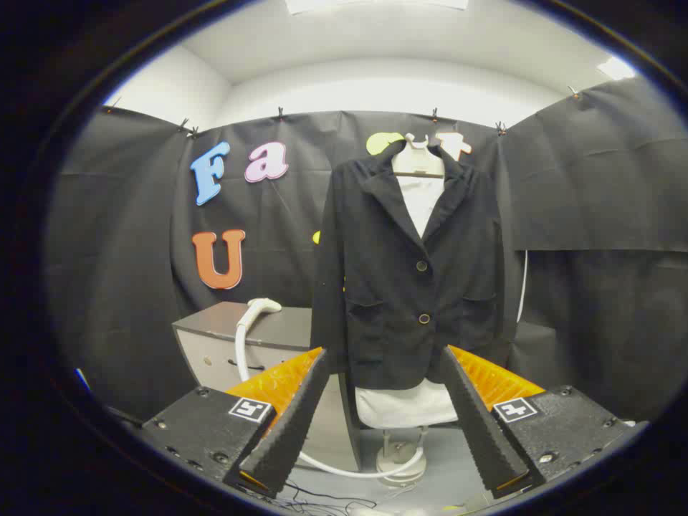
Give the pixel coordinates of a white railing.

Not in this picture.

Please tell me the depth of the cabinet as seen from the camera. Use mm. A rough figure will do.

510 mm.

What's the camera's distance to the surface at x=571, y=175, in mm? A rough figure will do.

487 mm.

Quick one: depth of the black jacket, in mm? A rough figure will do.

457 mm.

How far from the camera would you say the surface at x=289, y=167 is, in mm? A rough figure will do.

964 mm.

